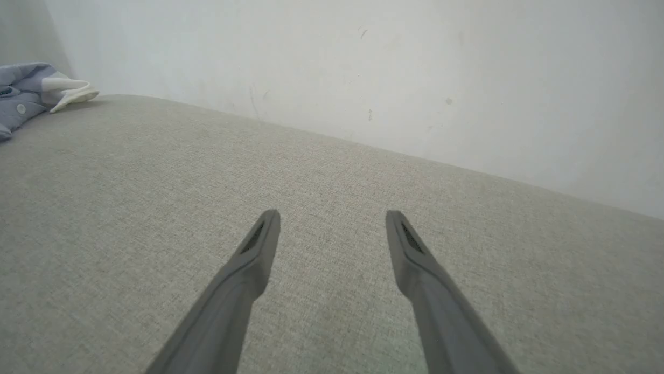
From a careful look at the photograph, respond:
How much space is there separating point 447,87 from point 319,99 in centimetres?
23.5

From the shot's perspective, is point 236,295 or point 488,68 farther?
point 488,68

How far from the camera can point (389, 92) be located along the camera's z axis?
0.46 metres

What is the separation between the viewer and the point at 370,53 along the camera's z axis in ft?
1.47

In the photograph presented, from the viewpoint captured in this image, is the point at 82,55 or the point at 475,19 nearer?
the point at 475,19

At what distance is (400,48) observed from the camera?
42.2 cm

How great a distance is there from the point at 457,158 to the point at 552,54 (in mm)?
182

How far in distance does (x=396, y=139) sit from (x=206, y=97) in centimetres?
48.8

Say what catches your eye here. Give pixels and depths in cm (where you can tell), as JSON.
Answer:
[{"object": "garment", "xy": [15, 96]}, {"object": "white wall", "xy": [368, 55], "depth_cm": 45.0}]

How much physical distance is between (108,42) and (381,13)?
2.631 feet

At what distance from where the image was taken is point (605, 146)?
13.75 inches

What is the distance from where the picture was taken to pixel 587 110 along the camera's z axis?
34.4 centimetres

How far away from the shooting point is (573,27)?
317mm

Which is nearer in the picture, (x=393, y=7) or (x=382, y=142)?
(x=393, y=7)

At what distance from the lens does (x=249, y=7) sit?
51.3 cm

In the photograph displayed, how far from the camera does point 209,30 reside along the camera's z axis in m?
0.58

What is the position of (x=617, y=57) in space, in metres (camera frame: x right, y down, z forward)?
(0.349, -0.159, 0.308)

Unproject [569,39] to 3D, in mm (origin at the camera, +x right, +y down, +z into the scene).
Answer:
(297, -185, 324)
